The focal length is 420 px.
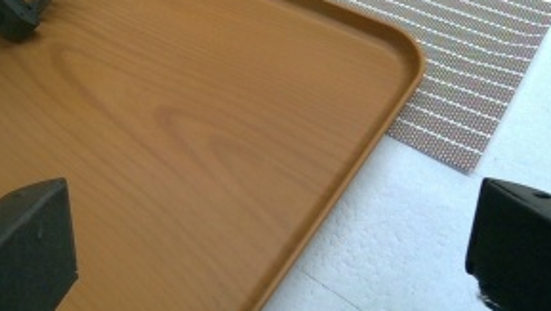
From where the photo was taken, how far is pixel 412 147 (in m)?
0.226

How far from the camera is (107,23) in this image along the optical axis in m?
0.276

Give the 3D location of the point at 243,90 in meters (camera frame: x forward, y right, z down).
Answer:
(0.243, -0.019, -0.038)

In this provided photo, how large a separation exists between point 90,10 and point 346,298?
0.252 metres

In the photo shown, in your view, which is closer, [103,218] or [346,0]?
[103,218]

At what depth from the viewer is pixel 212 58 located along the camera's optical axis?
0.843 feet

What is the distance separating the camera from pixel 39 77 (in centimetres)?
24.9

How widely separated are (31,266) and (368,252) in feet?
0.509

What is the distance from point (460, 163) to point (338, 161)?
6.2 centimetres

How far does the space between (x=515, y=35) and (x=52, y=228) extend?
28.6cm

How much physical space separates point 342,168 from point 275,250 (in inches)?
2.19

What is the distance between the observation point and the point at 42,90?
9.59 inches

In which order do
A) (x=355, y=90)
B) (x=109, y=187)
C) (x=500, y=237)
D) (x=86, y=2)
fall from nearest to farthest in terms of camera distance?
(x=500, y=237) < (x=109, y=187) < (x=355, y=90) < (x=86, y=2)

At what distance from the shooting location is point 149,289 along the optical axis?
7.05 inches

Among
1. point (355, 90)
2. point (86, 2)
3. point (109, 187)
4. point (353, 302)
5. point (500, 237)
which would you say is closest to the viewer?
point (500, 237)

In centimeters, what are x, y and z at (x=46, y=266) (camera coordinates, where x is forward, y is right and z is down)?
(7.3, -4.3, 2.1)

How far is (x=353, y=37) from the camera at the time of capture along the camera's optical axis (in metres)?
0.264

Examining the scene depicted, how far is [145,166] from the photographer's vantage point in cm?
21.4

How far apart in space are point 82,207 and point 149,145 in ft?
0.155

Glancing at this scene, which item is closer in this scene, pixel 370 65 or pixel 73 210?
pixel 73 210

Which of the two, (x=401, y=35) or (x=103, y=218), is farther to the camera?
(x=401, y=35)

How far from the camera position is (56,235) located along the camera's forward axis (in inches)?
3.03

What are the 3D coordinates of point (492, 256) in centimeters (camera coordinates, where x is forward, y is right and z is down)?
(9.2, 4.6, 2.1)
